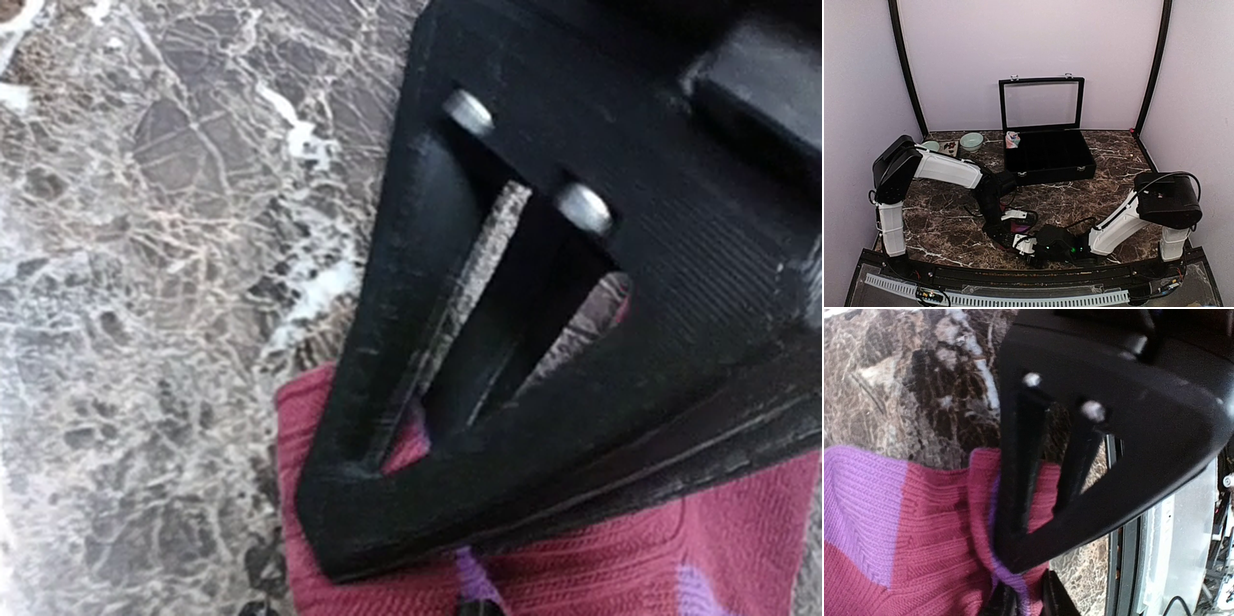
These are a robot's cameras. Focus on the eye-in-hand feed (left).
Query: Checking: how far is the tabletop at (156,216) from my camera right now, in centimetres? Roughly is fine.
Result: Around 13 centimetres.
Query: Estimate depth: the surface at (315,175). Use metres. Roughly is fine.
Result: Around 0.15 metres.
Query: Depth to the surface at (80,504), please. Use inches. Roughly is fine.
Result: Around 4 inches.
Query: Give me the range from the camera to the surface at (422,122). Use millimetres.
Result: Around 79 millimetres.
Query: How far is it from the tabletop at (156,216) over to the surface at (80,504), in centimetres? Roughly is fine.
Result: Around 6 centimetres.
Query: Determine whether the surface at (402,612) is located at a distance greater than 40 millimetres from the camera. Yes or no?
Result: Yes.
